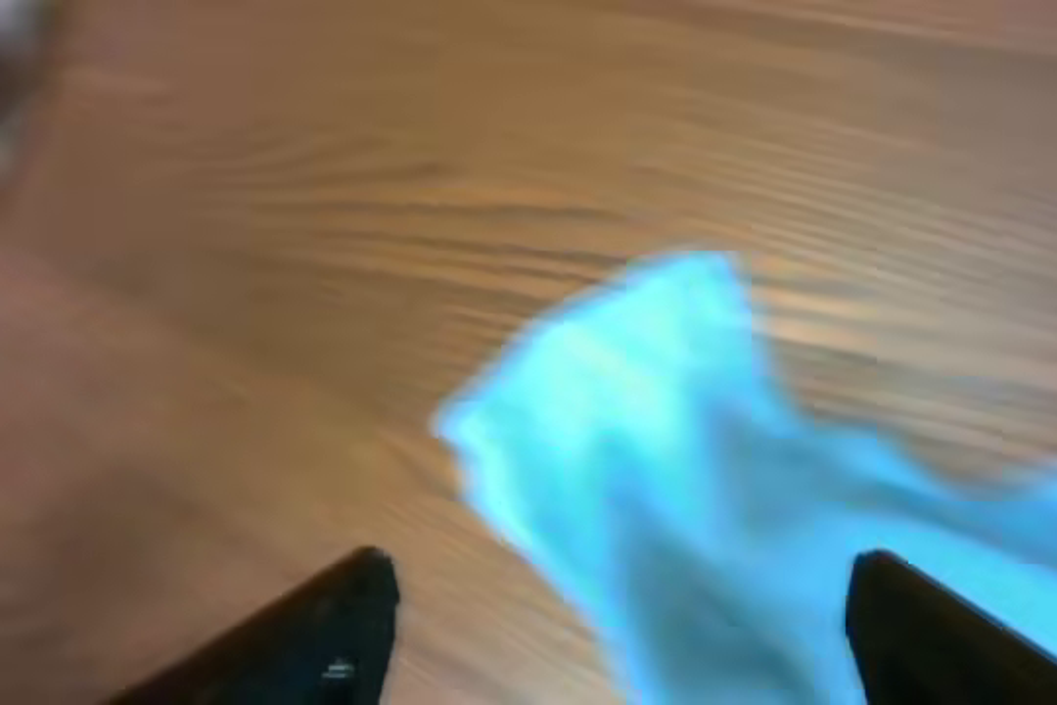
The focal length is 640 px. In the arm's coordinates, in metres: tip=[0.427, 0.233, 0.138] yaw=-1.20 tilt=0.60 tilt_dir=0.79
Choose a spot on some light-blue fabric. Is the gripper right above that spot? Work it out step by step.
Light-blue fabric: pixel (689, 502)
Going straight down, the gripper lands at: (728, 488)
Gap right in the image: about -0.014 m
Gap up in the image: about -0.005 m
Image right, in the arm's axes = (cos(yaw), sin(yaw)) = (cos(-1.20), sin(-1.20)) = (0.362, -0.932)
Image up, in the arm's axes = (-sin(yaw), cos(yaw)) = (0.932, 0.362)
Move = gap right * image right + gap up * image up = -0.014 * (0.362, -0.932) + (-0.005) * (0.932, 0.362) = (-0.010, 0.011) m
Goal = tip + move = (0.427, 0.233) + (-0.010, 0.011) = (0.417, 0.244) m
Length of the move = sqrt((-0.010)^2 + 0.011^2) = 0.015 m
Lined up (within 0.02 m)? 0.015 < 0.02, so yes
